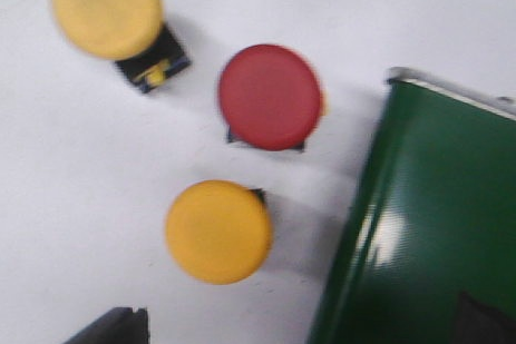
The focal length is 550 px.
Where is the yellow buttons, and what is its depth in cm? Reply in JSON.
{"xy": [218, 233], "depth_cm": 19.4}
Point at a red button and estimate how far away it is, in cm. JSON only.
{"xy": [270, 97], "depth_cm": 19.4}
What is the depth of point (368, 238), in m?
0.206
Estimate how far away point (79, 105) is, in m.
0.262
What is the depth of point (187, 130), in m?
0.265
